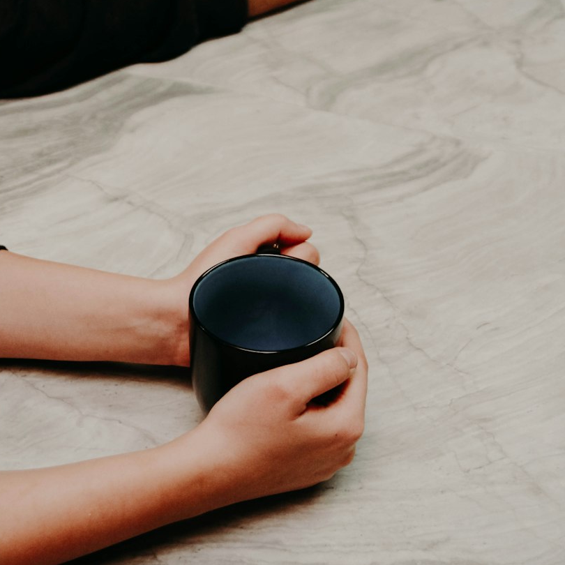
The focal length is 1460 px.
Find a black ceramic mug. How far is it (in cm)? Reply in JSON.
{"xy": [259, 319], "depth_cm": 92.8}
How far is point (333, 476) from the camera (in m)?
0.912
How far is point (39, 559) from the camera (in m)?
0.834
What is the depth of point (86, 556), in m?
0.864
